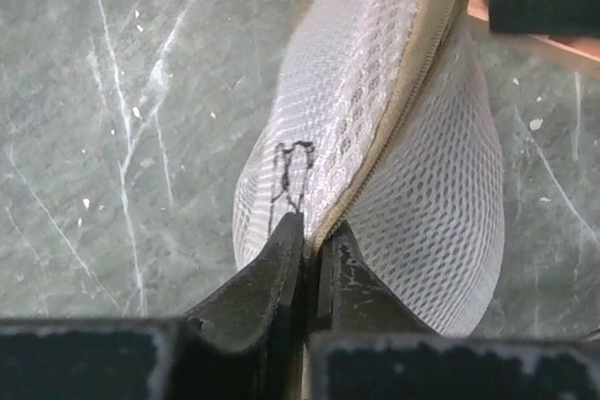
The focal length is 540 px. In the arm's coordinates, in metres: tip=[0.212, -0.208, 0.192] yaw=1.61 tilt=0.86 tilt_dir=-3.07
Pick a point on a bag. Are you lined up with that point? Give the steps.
Bag: at (375, 157)
Where the gripper would land if it went straight down: (343, 182)
Offset right in the picture ≈ 0.015 m
Offset up in the picture ≈ 0.020 m
Picture right, in the arm's axes = (cos(yaw), sin(yaw)) = (cos(1.61), sin(1.61)) = (-0.039, 0.999)
Picture up, in the arm's axes = (-sin(yaw), cos(yaw)) = (-0.999, -0.039)
Move = offset right · picture right + offset up · picture up = 0.015 · (-0.039, 0.999) + 0.020 · (-0.999, -0.039) = (-0.021, 0.014) m
New position = tip + move = (0.212, -0.208) + (-0.021, 0.014) = (0.191, -0.194) m
Length of the move = √((-0.021)² + 0.014²) = 0.025 m
Lined up (within 0.02 m)? 0.025 ≥ 0.02, so no
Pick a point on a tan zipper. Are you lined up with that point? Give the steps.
Tan zipper: at (444, 26)
Where the gripper would land if it went straight down: (343, 182)
Offset right in the picture ≈ 0.032 m
Offset up in the picture ≈ 0.055 m
Picture right, in the arm's axes = (cos(yaw), sin(yaw)) = (cos(1.61), sin(1.61)) = (-0.039, 0.999)
Picture up, in the arm's axes = (-sin(yaw), cos(yaw)) = (-0.999, -0.039)
Move = offset right · picture right + offset up · picture up = 0.032 · (-0.039, 0.999) + 0.055 · (-0.999, -0.039) = (-0.056, 0.030) m
New position = tip + move = (0.212, -0.208) + (-0.056, 0.030) = (0.156, -0.178) m
Length of the move = √((-0.056)² + 0.030²) = 0.064 m
Lined up (within 0.02 m)? 0.064 ≥ 0.02, so no
